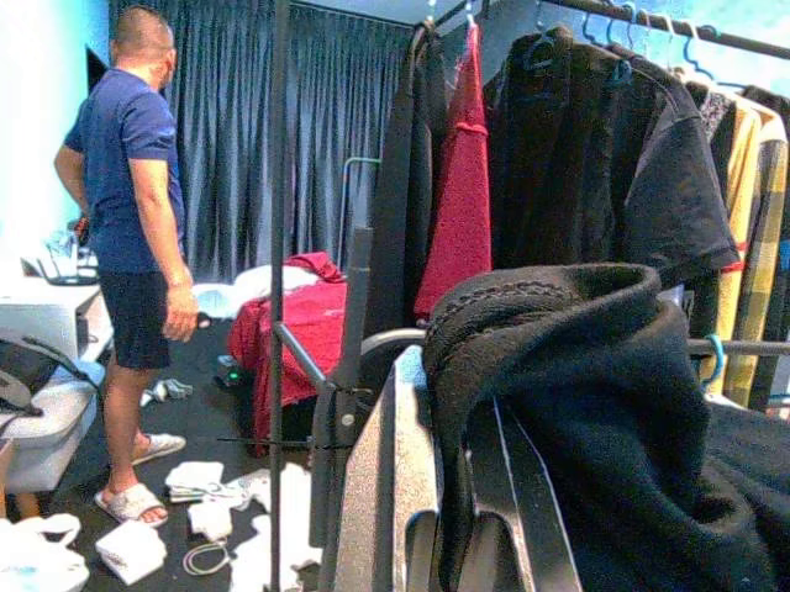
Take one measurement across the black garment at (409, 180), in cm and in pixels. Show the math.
Actual size ≈ 6.7 cm
Edges: (379, 176), (433, 184)
Apparent size = √((433 - 379)² + (184 - 176)²) = 55 px
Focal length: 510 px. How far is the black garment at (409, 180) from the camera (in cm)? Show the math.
Distance = focal length · actual size / apparent size = 510 · 6.7 / 55 = 62.1 cm
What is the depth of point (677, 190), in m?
0.616
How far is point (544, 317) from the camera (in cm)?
8.8
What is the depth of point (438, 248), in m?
0.615
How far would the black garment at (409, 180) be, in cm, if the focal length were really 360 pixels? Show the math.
Distance = focal length · actual size / apparent size = 360 · 6.7 / 55 = 43.9 cm
